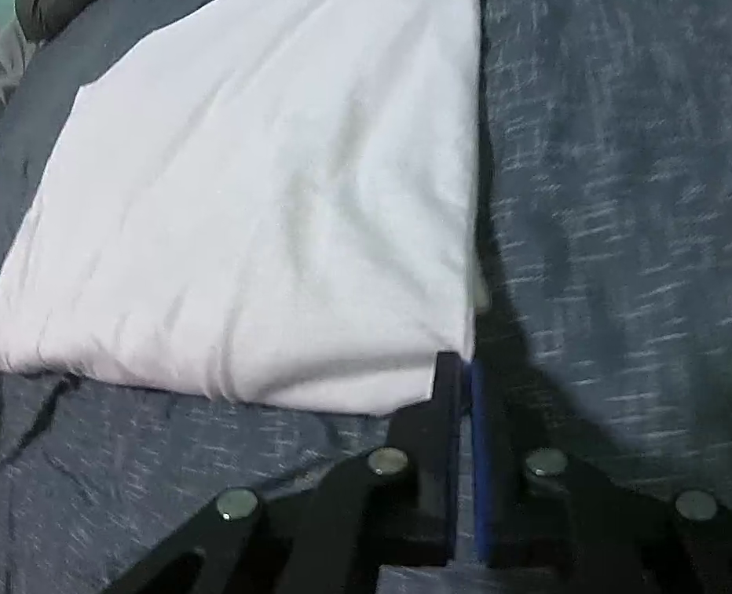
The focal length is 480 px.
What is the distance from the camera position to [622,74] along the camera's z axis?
5.94 inches

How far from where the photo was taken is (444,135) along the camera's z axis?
17.3 centimetres

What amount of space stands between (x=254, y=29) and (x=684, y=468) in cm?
33.3

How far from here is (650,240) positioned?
128 millimetres

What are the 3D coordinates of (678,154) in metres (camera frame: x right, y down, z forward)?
(0.101, -0.046, 0.130)

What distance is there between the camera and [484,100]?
0.587ft

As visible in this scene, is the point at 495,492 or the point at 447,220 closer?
the point at 495,492

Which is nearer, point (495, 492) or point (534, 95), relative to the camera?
point (495, 492)

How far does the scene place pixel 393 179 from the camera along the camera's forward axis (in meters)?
0.176

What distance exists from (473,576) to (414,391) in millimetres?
60

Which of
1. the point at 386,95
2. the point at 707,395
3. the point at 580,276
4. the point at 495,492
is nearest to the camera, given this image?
the point at 495,492

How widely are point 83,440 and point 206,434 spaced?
0.398 ft

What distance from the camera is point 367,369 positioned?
0.508 feet

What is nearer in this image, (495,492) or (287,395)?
(495,492)

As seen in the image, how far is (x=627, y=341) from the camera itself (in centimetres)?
12.3

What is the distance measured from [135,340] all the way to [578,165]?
0.665 feet

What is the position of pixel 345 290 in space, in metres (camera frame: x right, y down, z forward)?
(-0.007, -0.002, 0.163)

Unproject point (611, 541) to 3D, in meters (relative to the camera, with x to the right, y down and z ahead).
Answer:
(0.034, 0.038, 0.060)

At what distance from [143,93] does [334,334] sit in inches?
12.37

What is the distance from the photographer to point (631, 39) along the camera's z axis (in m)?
0.154

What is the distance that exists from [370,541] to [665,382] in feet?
0.303

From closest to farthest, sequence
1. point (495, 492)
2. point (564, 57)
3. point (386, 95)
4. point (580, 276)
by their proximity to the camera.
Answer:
point (495, 492) < point (580, 276) < point (564, 57) < point (386, 95)

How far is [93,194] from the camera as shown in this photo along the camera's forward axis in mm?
324
